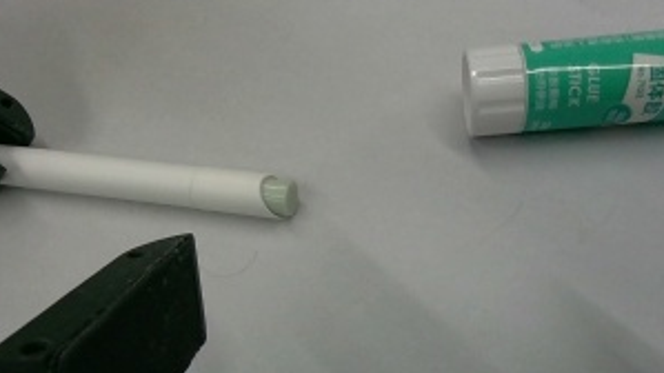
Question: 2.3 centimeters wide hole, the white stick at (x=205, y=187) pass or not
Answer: yep

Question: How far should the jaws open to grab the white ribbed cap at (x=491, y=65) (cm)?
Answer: Just about 1.6 centimeters.

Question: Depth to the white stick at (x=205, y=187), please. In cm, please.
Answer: Depth: 13.5 centimeters.

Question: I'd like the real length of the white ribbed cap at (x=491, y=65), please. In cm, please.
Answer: I'd say 2.3 centimeters.

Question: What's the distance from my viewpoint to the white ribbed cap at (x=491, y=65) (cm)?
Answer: The depth is 12.9 centimeters.

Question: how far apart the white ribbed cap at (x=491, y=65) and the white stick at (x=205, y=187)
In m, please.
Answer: 0.085 meters or so.

